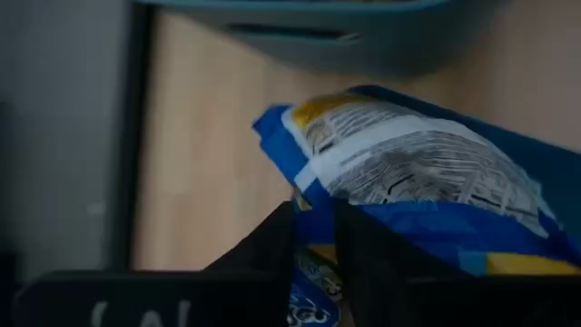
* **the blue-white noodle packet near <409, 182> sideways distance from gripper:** 3 cm to the right
